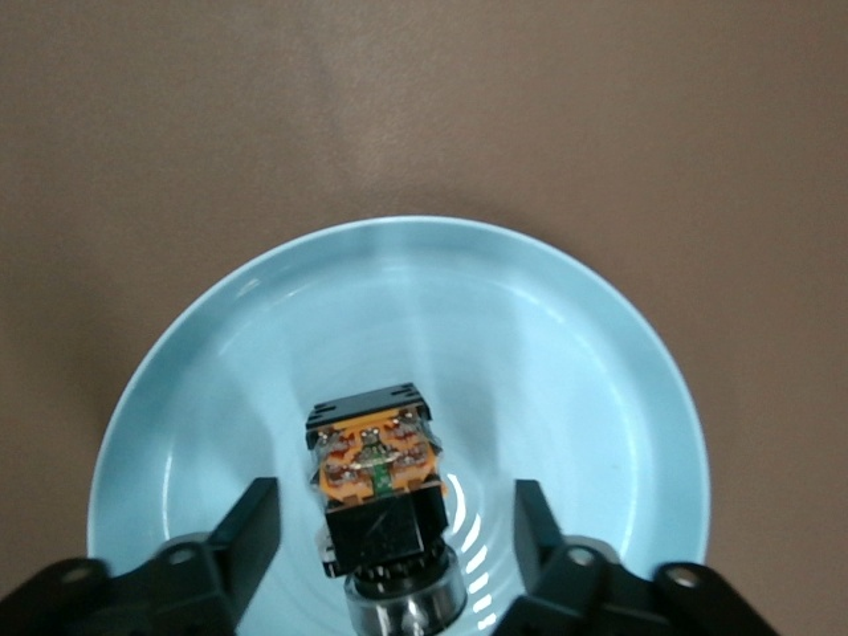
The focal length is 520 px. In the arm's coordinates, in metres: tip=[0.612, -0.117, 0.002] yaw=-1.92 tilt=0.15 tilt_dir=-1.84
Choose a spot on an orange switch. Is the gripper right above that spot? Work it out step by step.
Orange switch: pixel (376, 484)
Spot straight below the gripper: (396, 517)
Gap right in the image: about -0.006 m
Gap up in the image: about 0.020 m
Image right, in the arm's axes = (cos(yaw), sin(yaw)) = (cos(-1.92), sin(-1.92)) = (-0.342, -0.940)
Image up, in the arm's axes = (-sin(yaw), cos(yaw)) = (0.940, -0.342)
Move = gap right * image right + gap up * image up = -0.006 * (-0.342, -0.940) + 0.020 * (0.940, -0.342) = (0.021, -0.001) m
Goal = tip + move = (0.612, -0.117) + (0.021, -0.001) = (0.633, -0.118) m
Distance to move = sqrt(0.021^2 + (-0.001)^2) = 0.021 m
Lined up (within 0.02 m)? 0.021 >= 0.02, so no
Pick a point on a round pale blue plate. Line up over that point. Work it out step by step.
Round pale blue plate: pixel (557, 358)
Spot straight below the gripper: (396, 517)
Gap right in the image: about 0.056 m
Gap up in the image: about 0.049 m
Image right, in the arm's axes = (cos(yaw), sin(yaw)) = (cos(-1.92), sin(-1.92)) = (-0.342, -0.940)
Image up, in the arm's axes = (-sin(yaw), cos(yaw)) = (0.940, -0.342)
Move = gap right * image right + gap up * image up = 0.056 * (-0.342, -0.940) + 0.049 * (0.940, -0.342) = (0.027, -0.069) m
Goal = tip + move = (0.612, -0.117) + (0.027, -0.069) = (0.639, -0.186) m
Distance to move = sqrt(0.027^2 + (-0.069)^2) = 0.074 m
Already lined up (within 0.02 m)? 0.074 >= 0.02, so no
